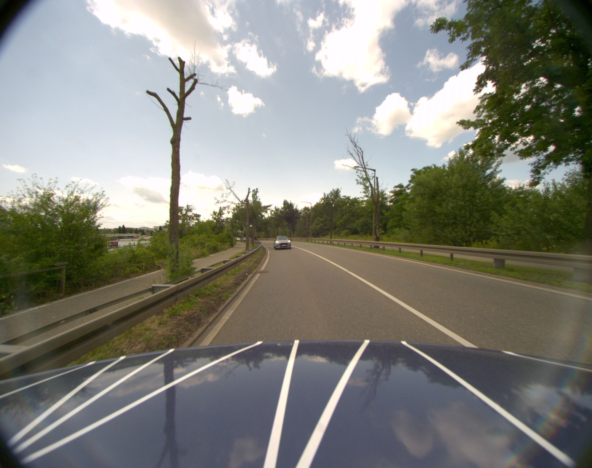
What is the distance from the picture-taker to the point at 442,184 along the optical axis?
54.6 feet

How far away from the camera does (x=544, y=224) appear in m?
10.9

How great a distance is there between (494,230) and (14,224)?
20080 millimetres

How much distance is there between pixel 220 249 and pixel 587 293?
68.5 feet

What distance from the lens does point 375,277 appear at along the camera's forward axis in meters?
8.81

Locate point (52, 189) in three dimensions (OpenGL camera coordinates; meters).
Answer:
(-6.06, 1.16, -5.15)

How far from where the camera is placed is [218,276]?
223 inches

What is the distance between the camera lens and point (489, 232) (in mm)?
14741

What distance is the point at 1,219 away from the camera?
4.48 metres

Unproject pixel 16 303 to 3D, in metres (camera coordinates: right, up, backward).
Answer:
(-5.70, -1.36, -4.22)

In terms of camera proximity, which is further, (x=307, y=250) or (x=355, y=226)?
(x=355, y=226)

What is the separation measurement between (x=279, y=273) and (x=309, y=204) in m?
39.5

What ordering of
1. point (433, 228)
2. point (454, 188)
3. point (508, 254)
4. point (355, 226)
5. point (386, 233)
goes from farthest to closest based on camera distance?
point (355, 226) → point (386, 233) → point (433, 228) → point (454, 188) → point (508, 254)

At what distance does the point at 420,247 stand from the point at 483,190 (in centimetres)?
623

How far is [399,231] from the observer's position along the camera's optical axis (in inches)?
1230

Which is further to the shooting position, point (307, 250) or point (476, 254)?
point (307, 250)

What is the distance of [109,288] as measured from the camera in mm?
6329

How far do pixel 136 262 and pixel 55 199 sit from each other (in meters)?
3.47

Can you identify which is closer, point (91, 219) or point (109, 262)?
point (91, 219)

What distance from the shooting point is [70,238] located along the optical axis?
18.3ft

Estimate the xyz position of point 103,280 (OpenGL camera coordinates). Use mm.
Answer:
(-6009, -1377, -6438)

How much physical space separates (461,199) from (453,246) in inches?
130

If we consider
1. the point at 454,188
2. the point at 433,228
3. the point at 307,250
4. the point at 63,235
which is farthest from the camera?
the point at 307,250
